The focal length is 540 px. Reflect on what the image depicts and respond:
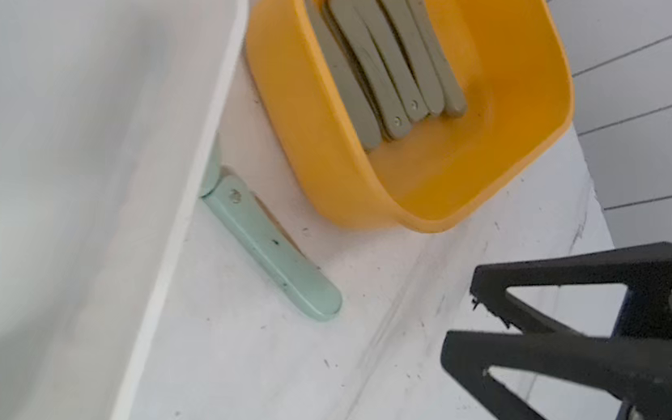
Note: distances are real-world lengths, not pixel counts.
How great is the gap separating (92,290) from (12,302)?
1.26 inches

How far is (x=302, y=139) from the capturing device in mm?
286

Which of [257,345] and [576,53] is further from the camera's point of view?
[576,53]

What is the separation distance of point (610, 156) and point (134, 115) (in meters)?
0.56

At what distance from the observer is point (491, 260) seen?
426 millimetres

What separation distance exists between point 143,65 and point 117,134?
0.04 meters

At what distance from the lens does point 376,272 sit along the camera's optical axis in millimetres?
343

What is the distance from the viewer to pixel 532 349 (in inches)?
7.80

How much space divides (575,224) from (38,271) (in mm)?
455

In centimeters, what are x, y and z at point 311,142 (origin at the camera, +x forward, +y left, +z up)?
(28.1, 1.4, 3.3)

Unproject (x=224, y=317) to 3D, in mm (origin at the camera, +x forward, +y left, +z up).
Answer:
(266, 56, -50)

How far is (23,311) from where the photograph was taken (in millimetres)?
203

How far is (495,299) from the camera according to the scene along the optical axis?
261 millimetres

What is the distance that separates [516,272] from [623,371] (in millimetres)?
75

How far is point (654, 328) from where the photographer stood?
243 millimetres

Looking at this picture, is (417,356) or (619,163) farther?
(619,163)

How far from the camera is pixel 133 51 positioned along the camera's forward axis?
0.816 ft

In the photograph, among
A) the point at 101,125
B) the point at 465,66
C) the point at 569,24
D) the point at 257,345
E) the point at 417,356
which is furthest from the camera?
the point at 569,24

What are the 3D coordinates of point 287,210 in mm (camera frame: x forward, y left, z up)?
(304, 28, 0)

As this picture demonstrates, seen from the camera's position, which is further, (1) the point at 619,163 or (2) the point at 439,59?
(1) the point at 619,163

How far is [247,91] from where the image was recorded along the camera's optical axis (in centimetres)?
29.9

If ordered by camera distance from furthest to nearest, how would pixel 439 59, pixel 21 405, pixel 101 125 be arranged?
pixel 439 59 > pixel 101 125 > pixel 21 405
